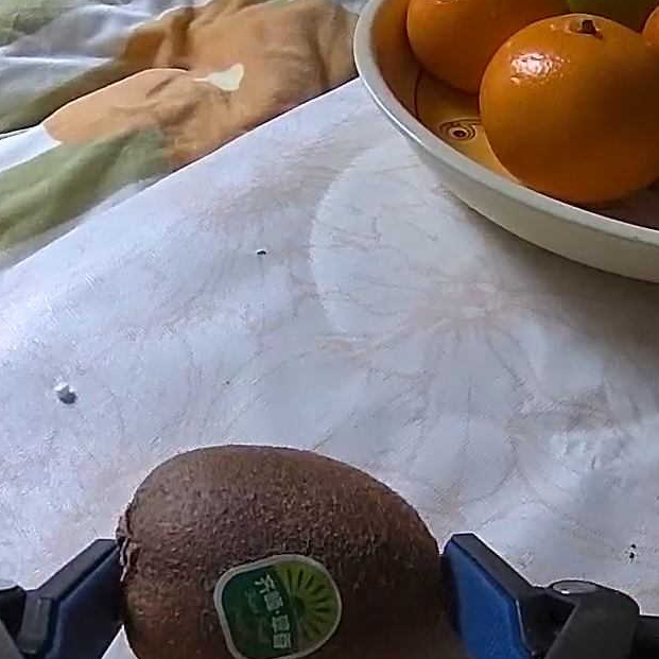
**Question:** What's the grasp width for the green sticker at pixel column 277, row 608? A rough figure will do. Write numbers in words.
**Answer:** two centimetres

